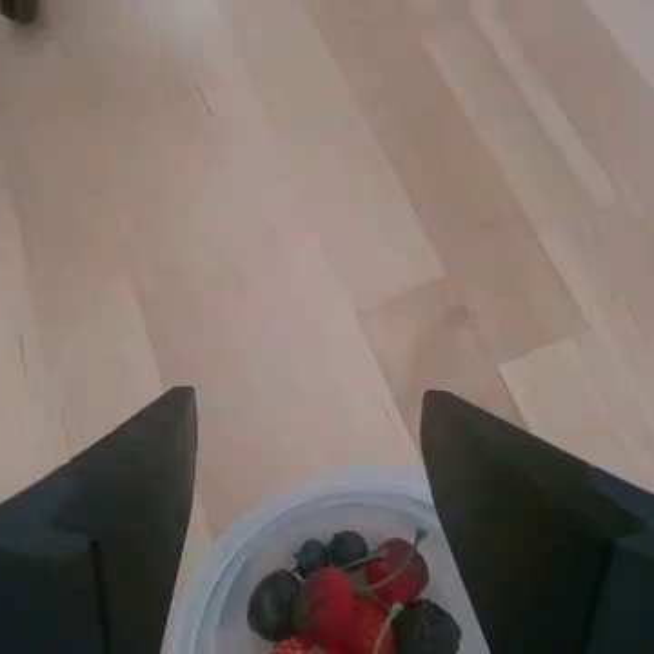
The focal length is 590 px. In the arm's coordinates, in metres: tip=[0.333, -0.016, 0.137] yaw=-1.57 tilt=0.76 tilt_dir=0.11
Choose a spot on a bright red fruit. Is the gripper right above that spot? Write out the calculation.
Bright red fruit: pixel (396, 573)
Spot straight below the gripper: (321, 504)
Offset right in the picture ≈ 0.027 m
Offset up in the picture ≈ -0.026 m
Picture right, in the arm's axes = (cos(yaw), sin(yaw)) = (cos(-1.57), sin(-1.57)) = (0.001, -1.000)
Picture up, in the arm's axes = (-sin(yaw), cos(yaw)) = (1.000, 0.001)
Move = offset right · picture right + offset up · picture up = 0.027 · (0.001, -1.000) + (-0.026) · (1.000, 0.001) = (-0.026, -0.027) m
Target = tip + move = (0.333, -0.016) + (-0.026, -0.027) = (0.307, -0.043) m
Length of the move = √((-0.026)² + (-0.027)²) = 0.037 m
Lined up (within 0.02 m)? 0.037 ≥ 0.02, so no
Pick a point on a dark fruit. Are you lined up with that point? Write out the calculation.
Dark fruit: pixel (271, 600)
Spot straight below the gripper: (321, 504)
Offset right in the picture ≈ -0.019 m
Offset up in the picture ≈ -0.035 m
Picture right, in the arm's axes = (cos(yaw), sin(yaw)) = (cos(-1.57), sin(-1.57)) = (0.001, -1.000)
Picture up, in the arm's axes = (-sin(yaw), cos(yaw)) = (1.000, 0.001)
Move = offset right · picture right + offset up · picture up = -0.019 · (0.001, -1.000) + (-0.035) · (1.000, 0.001) = (-0.035, 0.019) m
Target = tip + move = (0.333, -0.016) + (-0.035, 0.019) = (0.298, 0.003) m
Length of the move = √((-0.035)² + 0.019²) = 0.040 m
Lined up (within 0.02 m)? 0.040 ≥ 0.02, so no
